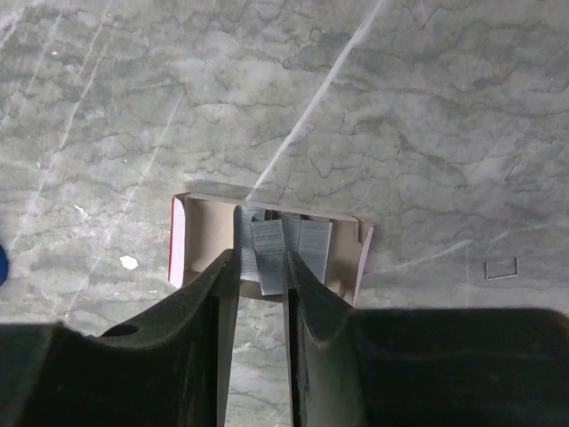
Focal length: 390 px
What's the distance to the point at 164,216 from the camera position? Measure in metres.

Roughly 0.160 m.

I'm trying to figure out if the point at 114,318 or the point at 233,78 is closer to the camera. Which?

The point at 233,78.

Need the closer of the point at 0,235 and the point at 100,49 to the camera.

The point at 100,49.

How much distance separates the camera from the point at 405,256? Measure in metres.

Roughly 0.162 m.

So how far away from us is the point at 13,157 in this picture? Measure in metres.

Roughly 0.155 m.

